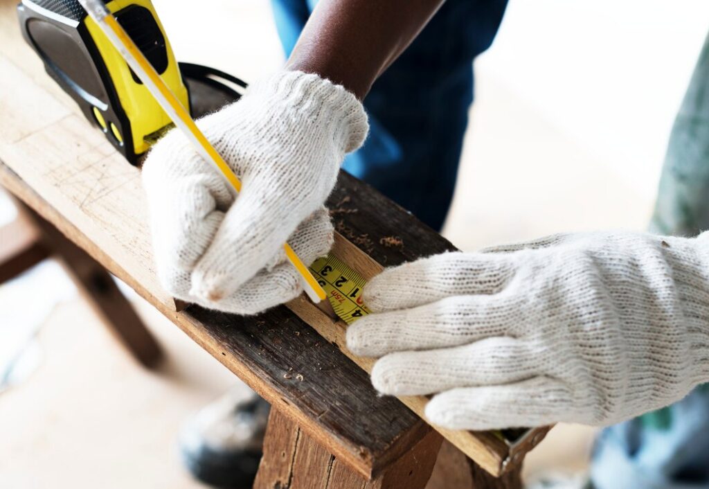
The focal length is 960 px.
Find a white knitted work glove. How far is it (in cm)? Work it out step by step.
Location: (270, 197)
Opposite edges: (176, 296), (327, 82)
Apparent span = √((327 − 176)² + (296 − 82)²) = 262 px
True span ≈ 14.0 cm
Depth = focal length × true span / apparent span = 960 × 14.0 / 262 = 51.3 cm
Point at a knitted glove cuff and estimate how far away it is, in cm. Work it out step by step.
Location: (318, 104)
Opposite edges: (266, 77), (367, 130)
Apparent span = √((367 − 266)² + (130 − 77)²) = 114 px
True span ≈ 6.5 cm
Depth = focal length × true span / apparent span = 960 × 6.5 / 114 = 54.7 cm
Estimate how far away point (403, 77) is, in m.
0.743
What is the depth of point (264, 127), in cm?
52.6
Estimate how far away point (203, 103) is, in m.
0.652
